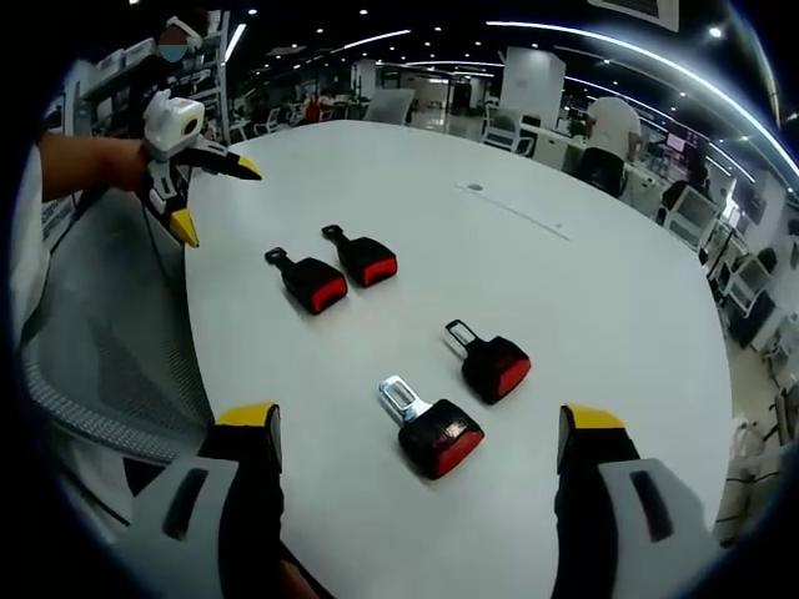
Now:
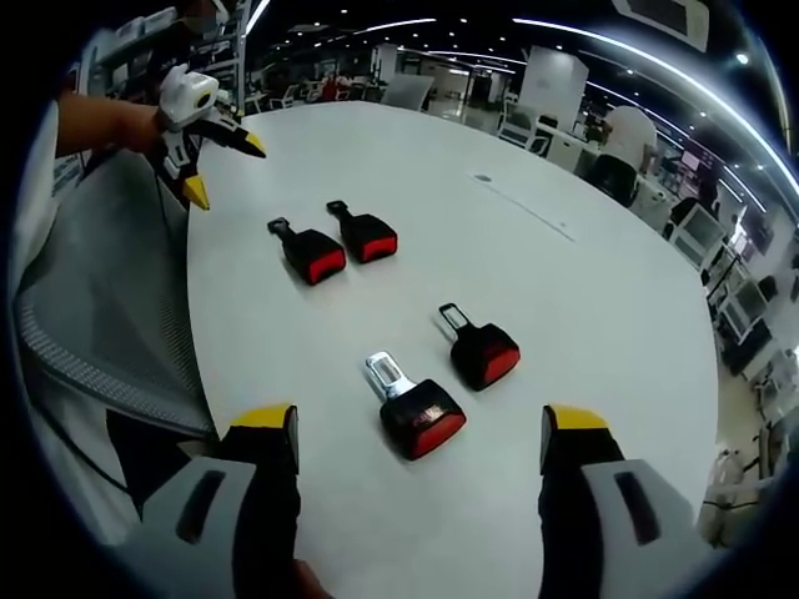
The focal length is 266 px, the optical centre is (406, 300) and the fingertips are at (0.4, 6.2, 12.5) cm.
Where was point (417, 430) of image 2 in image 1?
[437, 450]
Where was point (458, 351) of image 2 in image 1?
[469, 367]
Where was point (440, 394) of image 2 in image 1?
[456, 413]
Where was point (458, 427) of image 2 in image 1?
[477, 442]
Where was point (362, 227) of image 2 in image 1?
[360, 251]
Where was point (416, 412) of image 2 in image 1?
[434, 433]
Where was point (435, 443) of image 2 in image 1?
[455, 461]
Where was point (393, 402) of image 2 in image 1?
[411, 425]
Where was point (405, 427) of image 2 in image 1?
[425, 448]
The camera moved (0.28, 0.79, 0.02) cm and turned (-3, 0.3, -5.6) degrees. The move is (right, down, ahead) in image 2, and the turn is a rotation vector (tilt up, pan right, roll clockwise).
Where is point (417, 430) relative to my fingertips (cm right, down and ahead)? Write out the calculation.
Match in image 1: (437, 450)
Lens distortion: too large to triangulate
Depth by eye ≈ 16.7 cm
Right of the camera ≈ 0.8 cm
Down from the camera ≈ 9.0 cm
From the fingertips = (right, down, depth) − fingertips = (0.8, 9.0, 16.7) − (0.4, 6.2, 12.5) = (0.4, 2.8, 4.2) cm
If I closed now, would that point be between the fingertips? no
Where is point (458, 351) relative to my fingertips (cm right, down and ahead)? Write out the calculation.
Match in image 1: (469, 367)
Lens distortion: small
Without the rotation = (469, 367) rotated by (3, -0.3, 5.6) degrees = (461, 358)
Shift in y = 358 − 351 = 7 px, too small to triangulate
Depth by eye ≈ 22.9 cm
Right of the camera ≈ 4.7 cm
Down from the camera ≈ 4.5 cm
From the fingertips = (right, down, depth) − fingertips = (4.7, 4.5, 22.9) − (0.4, 6.2, 12.5) = (4.3, -1.7, 10.4) cm
If I closed now, would that point be between the fingertips? no
